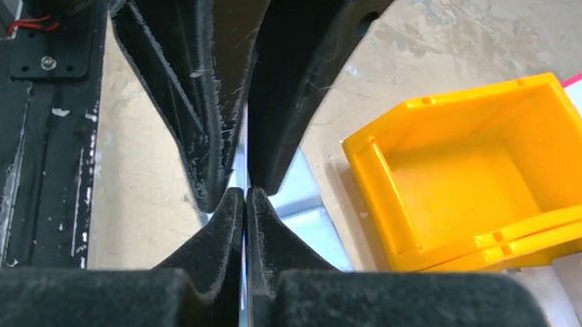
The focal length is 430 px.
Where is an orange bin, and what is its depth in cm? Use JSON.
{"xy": [483, 168], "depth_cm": 39.8}
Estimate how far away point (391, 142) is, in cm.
36.9
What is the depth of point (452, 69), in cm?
45.2
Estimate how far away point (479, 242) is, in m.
0.284
